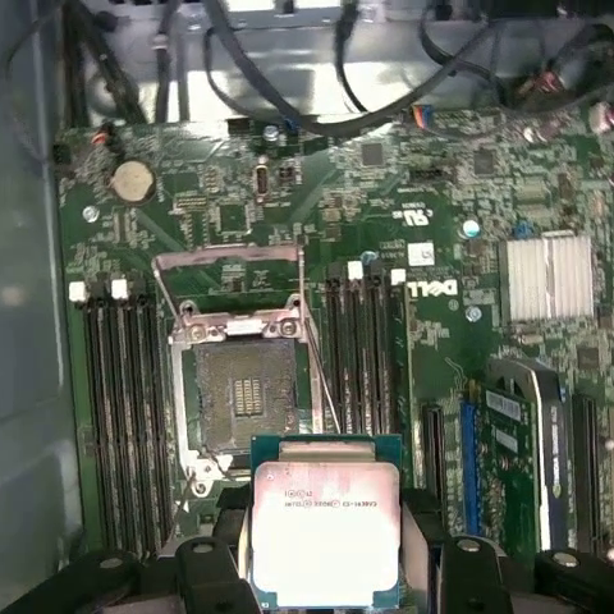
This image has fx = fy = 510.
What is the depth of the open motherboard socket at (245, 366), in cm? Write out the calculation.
Physical size: about 7.3 cm
Endpoints: (171, 376), (310, 358)
Size in pixels = sqrt((310 - 171)^2 + (376 - 358)^2) = 140 px
Distance = focal length * physical size / size in pixels = 510 * 7.3 / 140 = 26.6 cm
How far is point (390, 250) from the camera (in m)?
0.266
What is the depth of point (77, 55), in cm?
27.2
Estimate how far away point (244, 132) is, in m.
0.262
